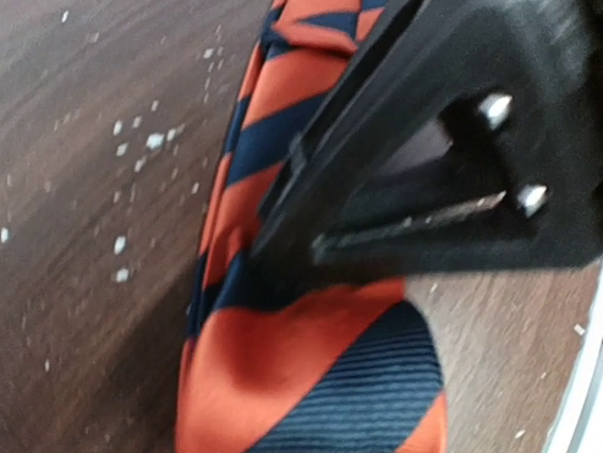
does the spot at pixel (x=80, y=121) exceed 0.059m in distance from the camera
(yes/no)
Yes.
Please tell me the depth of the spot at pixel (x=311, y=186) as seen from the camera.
0.082m.
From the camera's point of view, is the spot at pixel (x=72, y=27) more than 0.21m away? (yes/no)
No.
